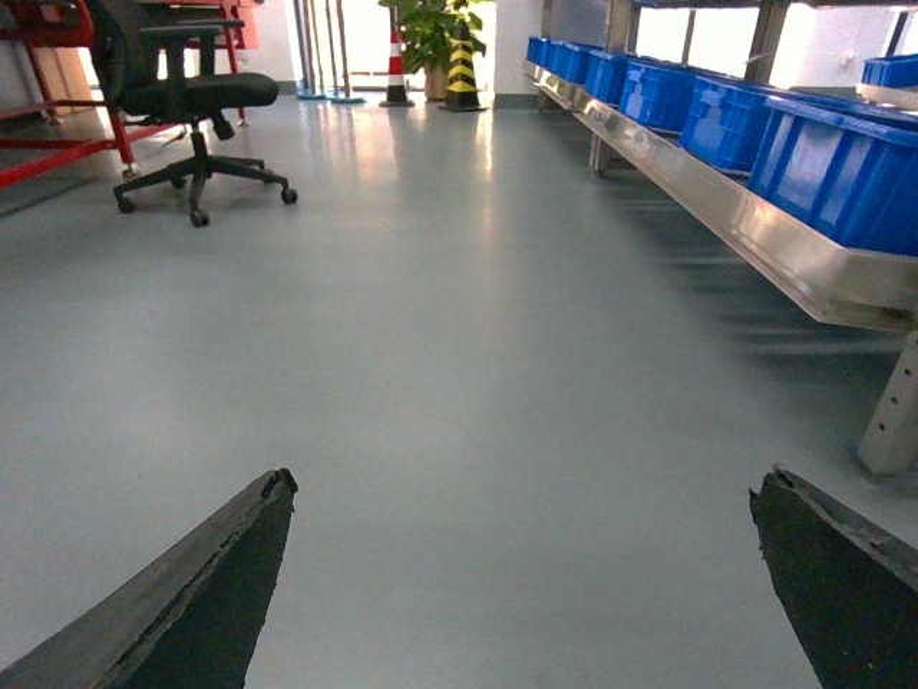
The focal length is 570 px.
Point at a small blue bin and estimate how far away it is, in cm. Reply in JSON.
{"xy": [839, 171], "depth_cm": 82.8}
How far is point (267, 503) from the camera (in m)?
0.092
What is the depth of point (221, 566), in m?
0.079
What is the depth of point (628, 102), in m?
1.726
